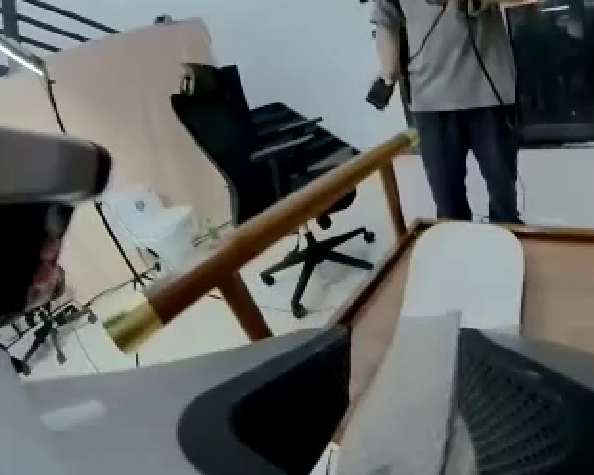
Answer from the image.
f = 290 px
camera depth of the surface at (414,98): 89 cm
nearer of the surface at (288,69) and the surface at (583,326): The surface at (583,326)
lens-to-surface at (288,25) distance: 299 cm
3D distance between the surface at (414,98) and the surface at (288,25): 294 cm
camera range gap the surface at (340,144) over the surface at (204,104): 218 cm
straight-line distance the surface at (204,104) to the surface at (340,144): 243 cm
